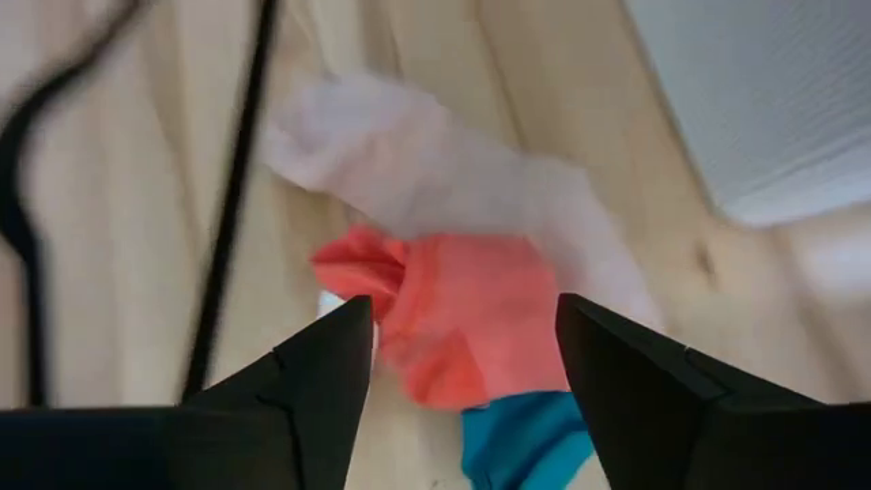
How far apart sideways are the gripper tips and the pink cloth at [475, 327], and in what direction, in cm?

1 cm right.

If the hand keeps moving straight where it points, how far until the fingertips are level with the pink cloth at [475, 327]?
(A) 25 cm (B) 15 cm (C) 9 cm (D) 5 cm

C

